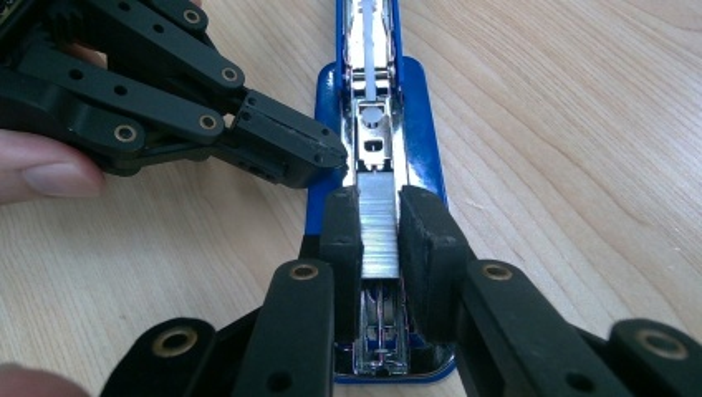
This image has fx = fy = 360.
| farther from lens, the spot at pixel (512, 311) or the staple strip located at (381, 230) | the staple strip located at (381, 230) |
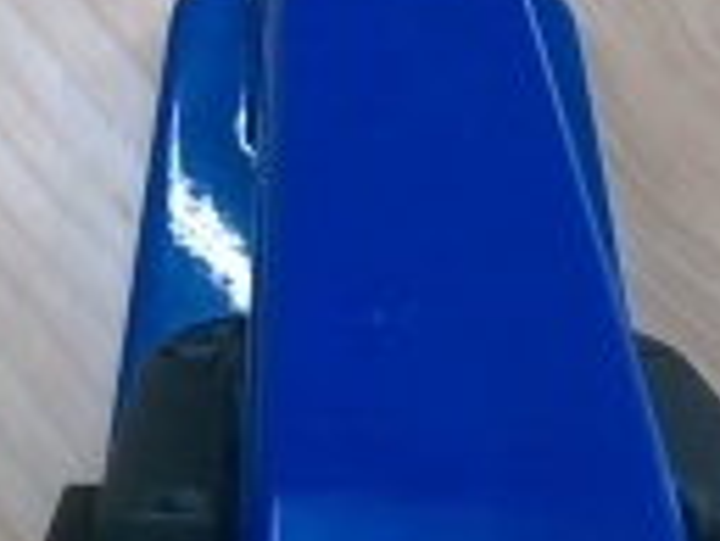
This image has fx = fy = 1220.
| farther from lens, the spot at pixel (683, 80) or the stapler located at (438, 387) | the spot at pixel (683, 80) |
